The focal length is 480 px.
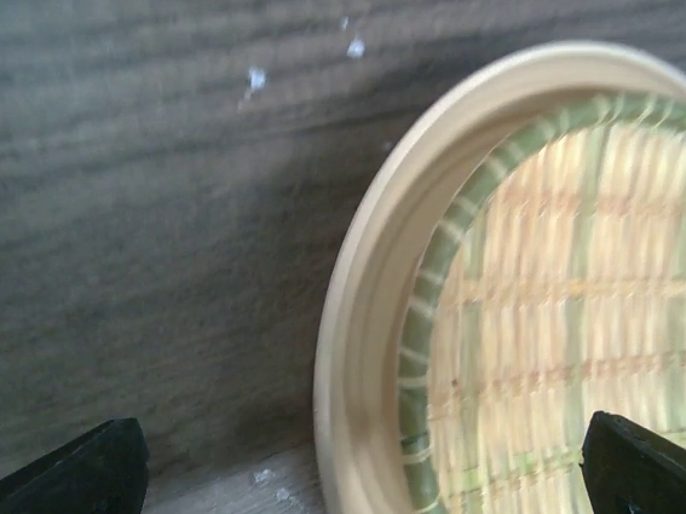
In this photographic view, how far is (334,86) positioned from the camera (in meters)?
0.14

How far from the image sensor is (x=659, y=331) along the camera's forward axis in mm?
162

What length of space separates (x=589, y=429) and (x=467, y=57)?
0.403 ft

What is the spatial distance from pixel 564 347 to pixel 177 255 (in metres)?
0.12

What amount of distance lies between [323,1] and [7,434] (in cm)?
14.0

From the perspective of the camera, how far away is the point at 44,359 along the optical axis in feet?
0.37

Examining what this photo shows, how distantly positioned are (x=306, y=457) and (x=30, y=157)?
0.343 feet

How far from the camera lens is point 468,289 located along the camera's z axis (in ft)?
0.43

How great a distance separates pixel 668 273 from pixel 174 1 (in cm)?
17.8

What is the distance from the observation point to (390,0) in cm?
15.0

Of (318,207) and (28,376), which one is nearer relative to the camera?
(28,376)

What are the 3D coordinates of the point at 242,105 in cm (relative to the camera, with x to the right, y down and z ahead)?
(-2.7, -4.1, 13.2)

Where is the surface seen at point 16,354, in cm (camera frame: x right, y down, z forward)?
(-7.6, 2.3, 11.1)

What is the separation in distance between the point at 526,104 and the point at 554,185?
0.03 metres

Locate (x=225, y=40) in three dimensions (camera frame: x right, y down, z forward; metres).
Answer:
(-0.032, -0.059, 0.131)

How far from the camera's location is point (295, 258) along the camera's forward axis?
136 millimetres

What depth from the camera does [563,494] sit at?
143 millimetres

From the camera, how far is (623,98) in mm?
141

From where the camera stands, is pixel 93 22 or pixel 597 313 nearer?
pixel 93 22

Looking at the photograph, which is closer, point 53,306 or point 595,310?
point 53,306

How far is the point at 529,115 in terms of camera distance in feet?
0.45
